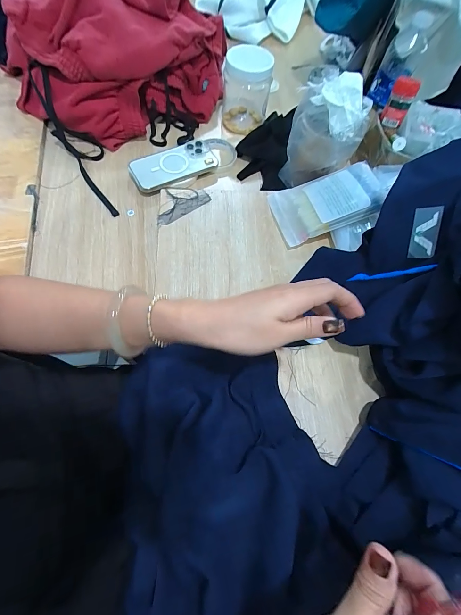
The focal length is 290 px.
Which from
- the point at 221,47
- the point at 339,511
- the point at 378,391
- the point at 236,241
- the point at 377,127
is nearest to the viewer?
the point at 339,511

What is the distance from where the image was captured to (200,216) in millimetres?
479

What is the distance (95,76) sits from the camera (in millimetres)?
521

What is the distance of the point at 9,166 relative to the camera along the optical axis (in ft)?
1.75

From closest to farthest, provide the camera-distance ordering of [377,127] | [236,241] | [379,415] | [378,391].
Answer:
[379,415]
[378,391]
[236,241]
[377,127]

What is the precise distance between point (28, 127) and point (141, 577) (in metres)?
0.76

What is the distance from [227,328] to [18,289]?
0.21 meters

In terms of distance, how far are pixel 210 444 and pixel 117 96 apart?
0.64m

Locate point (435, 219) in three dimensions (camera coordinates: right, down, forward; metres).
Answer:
(0.233, -0.100, 0.324)

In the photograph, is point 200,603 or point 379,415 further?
point 379,415

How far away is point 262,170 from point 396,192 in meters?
0.29

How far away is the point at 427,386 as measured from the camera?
30.9 centimetres

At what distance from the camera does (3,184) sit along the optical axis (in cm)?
51.4

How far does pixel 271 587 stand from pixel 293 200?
48.2 centimetres

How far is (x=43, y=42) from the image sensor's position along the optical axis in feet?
1.68

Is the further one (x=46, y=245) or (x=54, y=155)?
(x=54, y=155)

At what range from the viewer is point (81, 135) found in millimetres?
563

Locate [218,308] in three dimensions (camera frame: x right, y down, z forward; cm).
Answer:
(-1.0, 0.1, 24.4)

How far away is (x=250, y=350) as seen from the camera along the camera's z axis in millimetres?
240

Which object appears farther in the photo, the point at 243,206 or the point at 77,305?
the point at 243,206

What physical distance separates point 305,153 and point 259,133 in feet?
0.64

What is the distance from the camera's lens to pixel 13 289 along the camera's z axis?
0.28 meters

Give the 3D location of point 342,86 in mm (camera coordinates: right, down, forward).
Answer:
(152, -300, 387)
